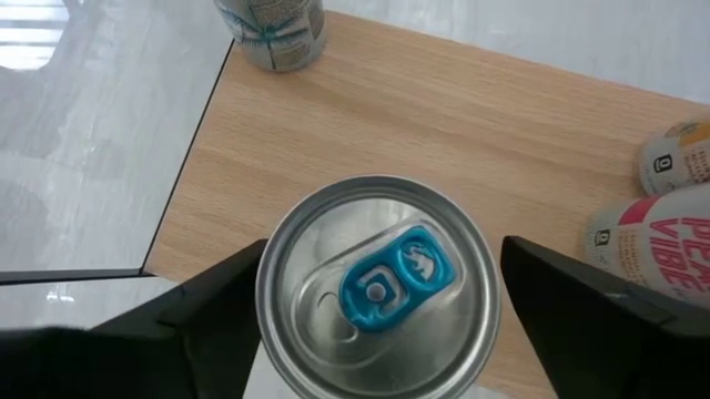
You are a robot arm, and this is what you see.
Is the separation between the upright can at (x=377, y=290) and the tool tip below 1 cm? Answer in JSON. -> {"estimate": false}
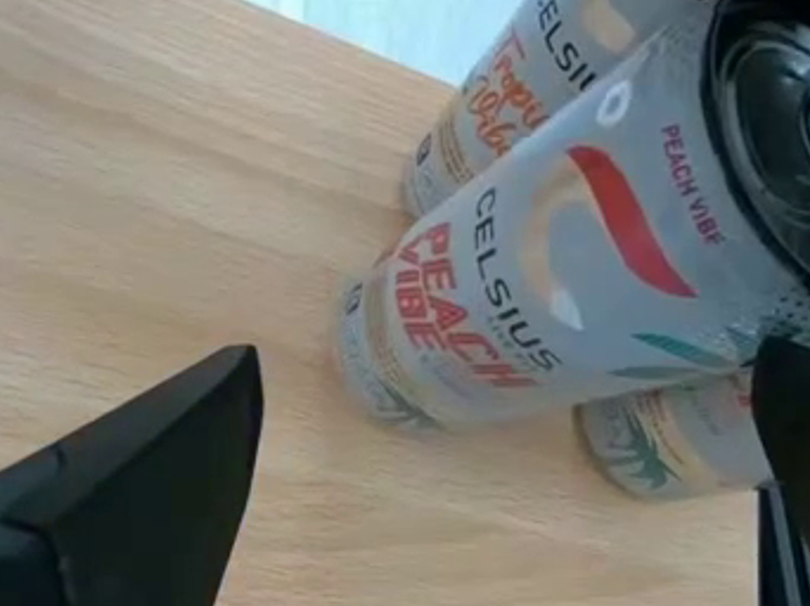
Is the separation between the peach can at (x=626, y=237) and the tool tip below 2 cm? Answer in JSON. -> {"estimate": false}
